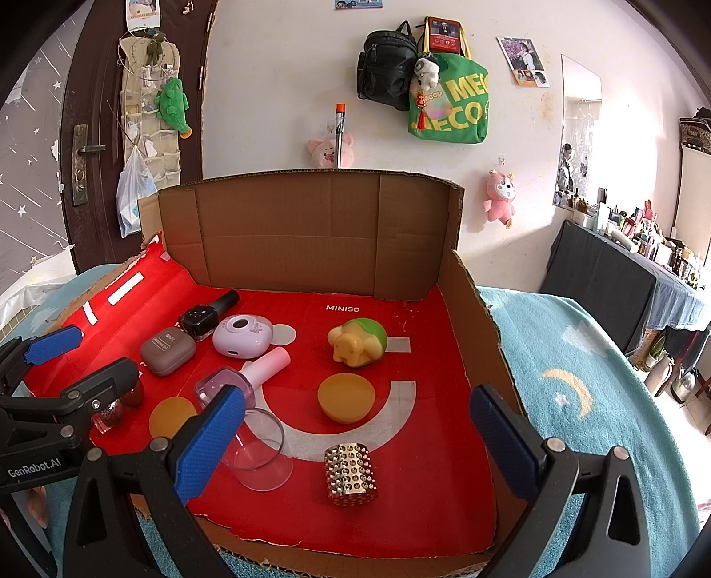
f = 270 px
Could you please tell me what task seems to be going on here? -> A gripper appears to be positioned to pick up or sort small items in an open box.
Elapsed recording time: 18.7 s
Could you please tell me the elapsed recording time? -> 18.7 s
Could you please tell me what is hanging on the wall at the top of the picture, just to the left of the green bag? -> It is a black backpack.
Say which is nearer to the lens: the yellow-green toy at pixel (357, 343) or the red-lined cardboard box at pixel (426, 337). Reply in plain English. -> the yellow-green toy
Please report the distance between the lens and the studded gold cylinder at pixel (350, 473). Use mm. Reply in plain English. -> That's 117 mm.
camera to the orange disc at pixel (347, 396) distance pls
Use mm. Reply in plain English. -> Somewhere near 169 mm.
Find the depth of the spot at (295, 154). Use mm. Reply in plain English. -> 1041 mm or so.
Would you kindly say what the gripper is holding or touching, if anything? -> The gripper does not appear to be holding anything between its open fingers.
